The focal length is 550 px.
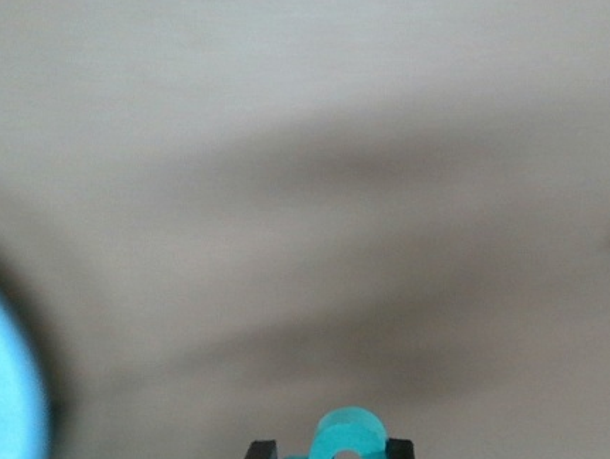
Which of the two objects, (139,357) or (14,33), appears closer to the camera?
(14,33)

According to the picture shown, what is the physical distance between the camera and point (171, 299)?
0.251m

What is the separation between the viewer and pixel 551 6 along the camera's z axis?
211 mm

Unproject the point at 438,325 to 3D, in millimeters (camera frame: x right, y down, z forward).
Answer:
(62, 44, 247)

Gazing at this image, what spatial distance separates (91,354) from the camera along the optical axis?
0.260m

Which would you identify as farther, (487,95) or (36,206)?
(36,206)

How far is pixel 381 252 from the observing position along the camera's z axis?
240 millimetres

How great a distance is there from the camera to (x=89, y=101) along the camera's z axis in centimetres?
23.1

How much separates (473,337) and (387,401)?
0.170 ft

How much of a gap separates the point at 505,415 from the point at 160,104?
0.695 feet

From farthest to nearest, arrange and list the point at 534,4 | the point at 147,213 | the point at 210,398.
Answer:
1. the point at 210,398
2. the point at 147,213
3. the point at 534,4

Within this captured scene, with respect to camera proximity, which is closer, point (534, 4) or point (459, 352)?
point (534, 4)

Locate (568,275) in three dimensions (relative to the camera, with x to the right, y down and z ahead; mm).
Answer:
(120, 21, 237)

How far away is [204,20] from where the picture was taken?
221 millimetres

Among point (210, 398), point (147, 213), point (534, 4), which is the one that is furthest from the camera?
point (210, 398)

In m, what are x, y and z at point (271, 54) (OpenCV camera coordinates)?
(-0.013, -0.068, 0.222)

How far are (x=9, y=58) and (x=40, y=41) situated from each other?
1.4 cm

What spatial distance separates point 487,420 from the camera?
0.257 m

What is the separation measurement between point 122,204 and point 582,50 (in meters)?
0.200

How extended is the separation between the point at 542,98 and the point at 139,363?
0.699ft

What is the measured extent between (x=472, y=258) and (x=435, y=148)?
5.2 centimetres

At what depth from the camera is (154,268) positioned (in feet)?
0.812

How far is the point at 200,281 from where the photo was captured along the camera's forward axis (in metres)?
0.248
